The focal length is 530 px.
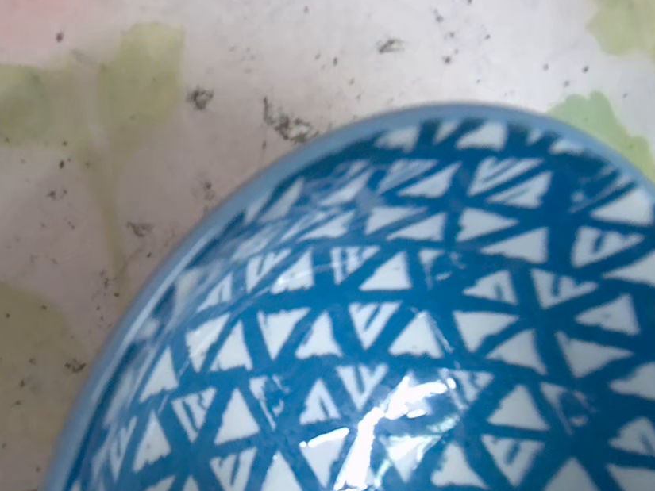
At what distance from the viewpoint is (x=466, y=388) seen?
126mm

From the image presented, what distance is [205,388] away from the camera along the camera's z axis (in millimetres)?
100

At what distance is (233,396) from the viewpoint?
10.4 cm

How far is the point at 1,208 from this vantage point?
0.301 feet

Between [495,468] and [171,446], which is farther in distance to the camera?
[495,468]

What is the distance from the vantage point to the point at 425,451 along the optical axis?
0.13 metres

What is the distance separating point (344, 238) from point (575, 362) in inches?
1.95

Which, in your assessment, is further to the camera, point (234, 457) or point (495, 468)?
point (495, 468)

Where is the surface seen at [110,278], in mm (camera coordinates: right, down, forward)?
(-44, 6, 103)

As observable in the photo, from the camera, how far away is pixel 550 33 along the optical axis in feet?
0.57

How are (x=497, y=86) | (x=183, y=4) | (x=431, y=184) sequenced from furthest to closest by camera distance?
(x=497, y=86)
(x=183, y=4)
(x=431, y=184)

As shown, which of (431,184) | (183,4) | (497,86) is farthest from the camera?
(497,86)

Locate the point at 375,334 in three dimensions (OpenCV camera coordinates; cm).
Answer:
(0.9, 1.8, 11.9)

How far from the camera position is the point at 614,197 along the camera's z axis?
0.09m

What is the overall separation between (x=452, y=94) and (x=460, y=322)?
0.06 meters

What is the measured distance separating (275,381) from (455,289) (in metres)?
0.04

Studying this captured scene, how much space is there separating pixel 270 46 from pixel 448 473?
97mm

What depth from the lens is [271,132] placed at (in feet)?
0.41

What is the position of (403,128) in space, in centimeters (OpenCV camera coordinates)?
(0.8, -1.3, 7.1)

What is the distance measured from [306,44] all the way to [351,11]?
0.01 m

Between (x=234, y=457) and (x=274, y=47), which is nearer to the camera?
(x=234, y=457)

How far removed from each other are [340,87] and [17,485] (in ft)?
0.36

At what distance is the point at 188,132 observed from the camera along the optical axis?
11.4cm
